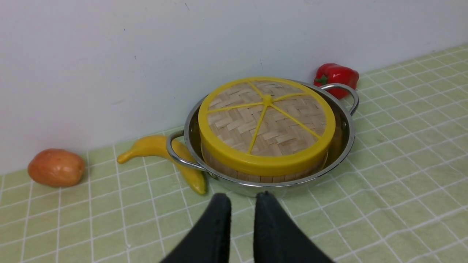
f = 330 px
Question: To make the bamboo steamer at (267, 123)'s bounding box enclose the yellow banana at (148, 146) as well, do you extend it on the right or left side?
Answer: left

Question: Imagine showing someone this image flipped left-to-right; which object would they see farther left, the bamboo steamer at (267, 123) or the yellow banana at (148, 146)?
Answer: the bamboo steamer

